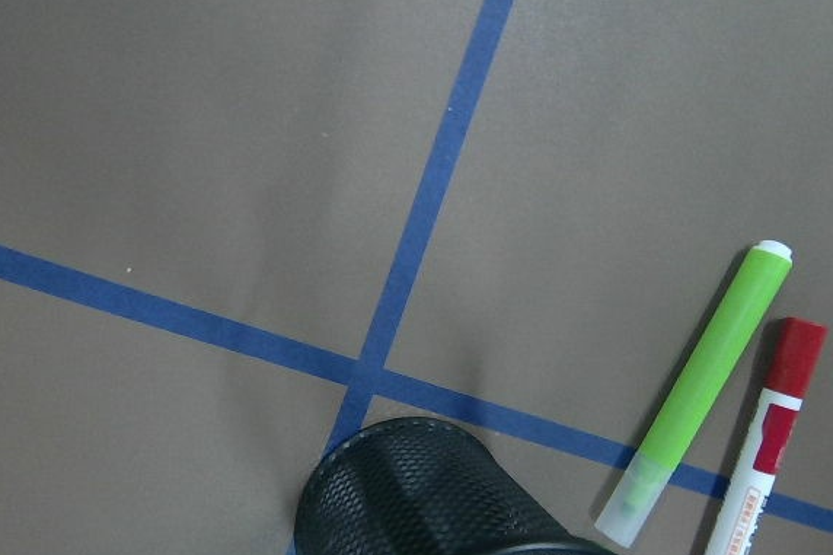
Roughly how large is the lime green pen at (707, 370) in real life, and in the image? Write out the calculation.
True size ≈ 13.4 cm
Endpoints: (612, 540), (778, 244)
Size in pixels = √((778 - 612)² + (540 - 244)²) = 339 px
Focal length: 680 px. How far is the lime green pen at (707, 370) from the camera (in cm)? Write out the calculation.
Depth = focal length × true size / size in pixels = 680 × 13.4 / 339 = 26.9 cm
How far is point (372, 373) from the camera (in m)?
0.242
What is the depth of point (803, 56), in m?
0.258
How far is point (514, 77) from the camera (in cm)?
23.5
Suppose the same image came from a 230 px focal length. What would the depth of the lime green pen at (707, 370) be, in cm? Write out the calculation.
Depth = focal length × true size / size in pixels = 230 × 13.4 / 339 = 9.1 cm
